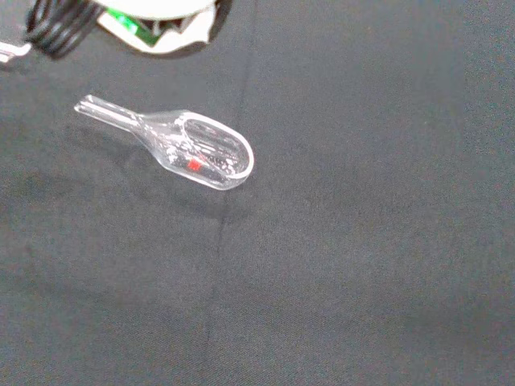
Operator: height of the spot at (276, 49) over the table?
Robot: Relative to the table, the height of the spot at (276, 49) is 0 cm.
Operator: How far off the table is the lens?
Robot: The camera is 23 cm above the table.
